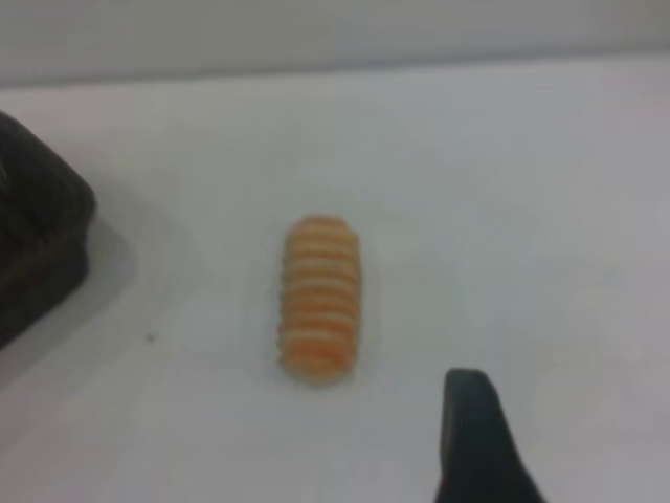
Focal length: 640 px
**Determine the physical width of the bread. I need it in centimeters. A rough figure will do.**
6 centimeters.

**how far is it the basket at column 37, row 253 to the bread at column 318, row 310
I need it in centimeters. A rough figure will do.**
21 centimeters.

